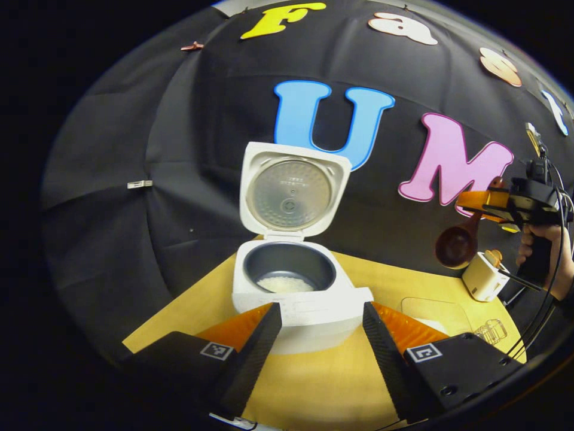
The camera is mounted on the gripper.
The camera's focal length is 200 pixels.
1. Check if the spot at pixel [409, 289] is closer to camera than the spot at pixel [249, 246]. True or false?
False
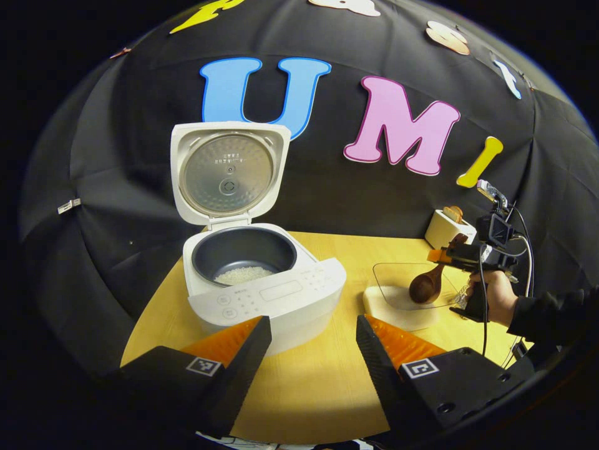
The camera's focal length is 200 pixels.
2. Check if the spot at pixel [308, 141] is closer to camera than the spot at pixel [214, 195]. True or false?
False
